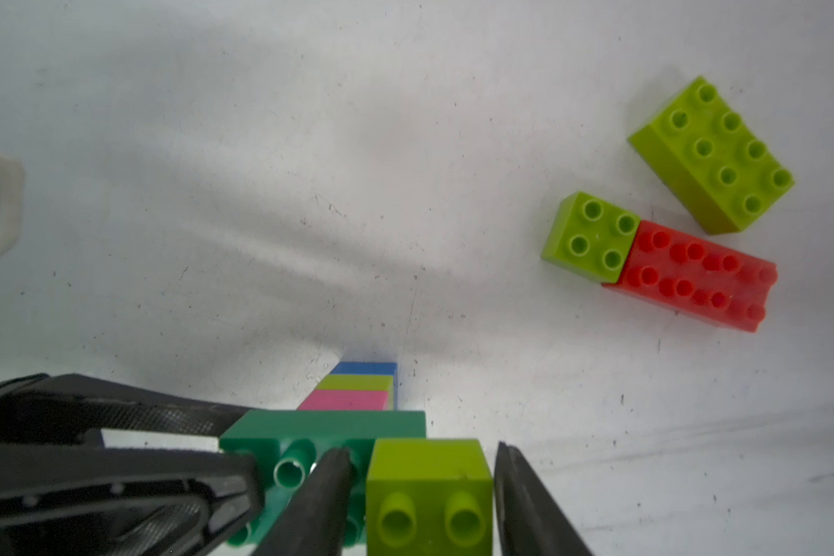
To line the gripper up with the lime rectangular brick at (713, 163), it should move 5.4 inches to the right and 2.4 inches up.
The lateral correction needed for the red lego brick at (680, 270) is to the right.
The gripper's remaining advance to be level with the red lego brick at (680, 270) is 3.1 inches.
